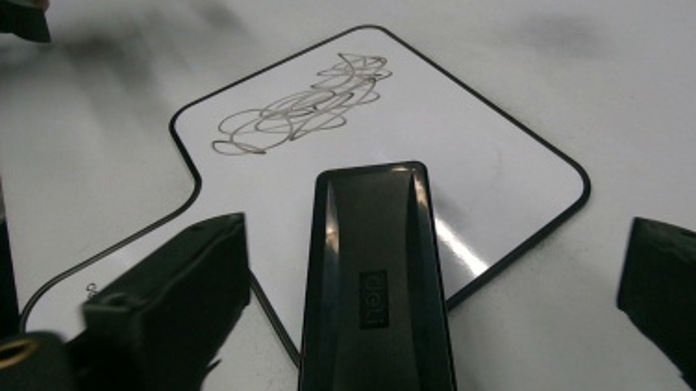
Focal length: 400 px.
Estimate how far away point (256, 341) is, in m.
0.166
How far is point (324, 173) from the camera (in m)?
0.177
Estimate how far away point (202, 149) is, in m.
0.235
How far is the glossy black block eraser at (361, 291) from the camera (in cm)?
14.2
